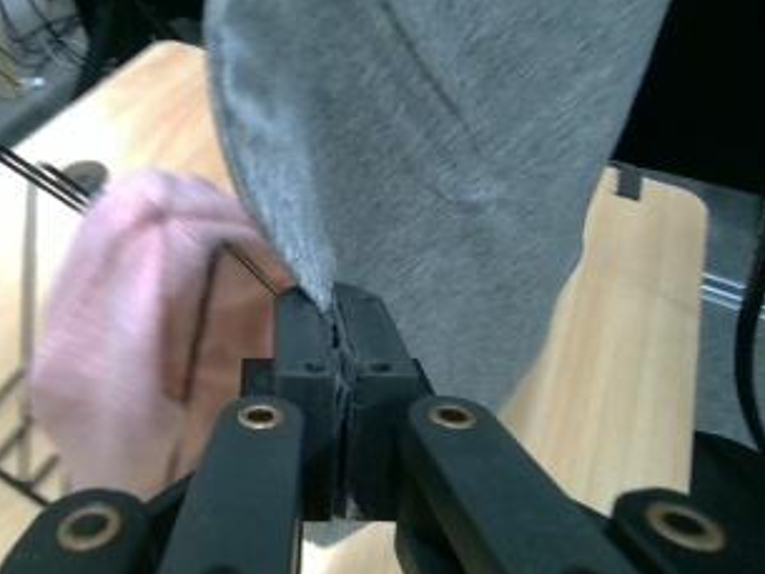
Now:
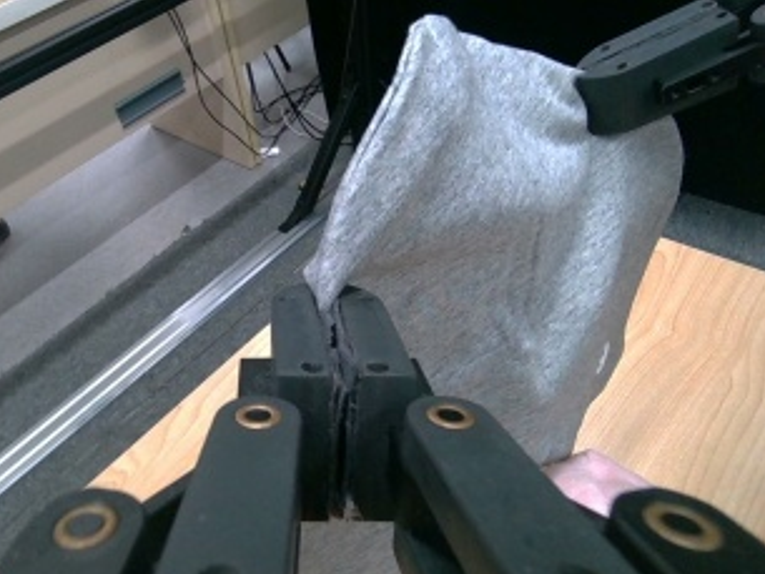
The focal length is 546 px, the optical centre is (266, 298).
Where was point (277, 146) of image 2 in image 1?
[40, 77]
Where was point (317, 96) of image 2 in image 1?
[80, 24]
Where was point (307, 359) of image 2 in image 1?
on the gripper
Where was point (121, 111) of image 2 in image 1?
out of view
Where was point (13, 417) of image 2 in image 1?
out of view
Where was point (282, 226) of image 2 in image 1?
hidden
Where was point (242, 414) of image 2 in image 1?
on the gripper
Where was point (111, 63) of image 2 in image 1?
out of view
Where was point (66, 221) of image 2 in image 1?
out of view
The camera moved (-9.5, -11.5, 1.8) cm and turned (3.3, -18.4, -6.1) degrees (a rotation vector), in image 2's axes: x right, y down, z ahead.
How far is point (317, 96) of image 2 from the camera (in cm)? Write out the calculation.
In image 1: (80, 24)
Lens distortion: small
Without the rotation = (80, 24) rotated by (-3.3, 18.4, 6.1) degrees = (290, 66)
Disparity in y = 66 - 96 = -30 px
Pixels from centre = 66 - 298 = -232 px
Depth = (focal length · move down - pixels from centre · move ahead) / disparity = (546 · (-11.5) - (-232) · 1.8) / (-30) = (-6279 - (-417.6)) / (-30) = -5861.4 / (-30) = 195.4 cm
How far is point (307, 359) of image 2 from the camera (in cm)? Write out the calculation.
In image 1: it moves with the camera, so can't triangulate
Depth by eye ≈ 8.7 cm
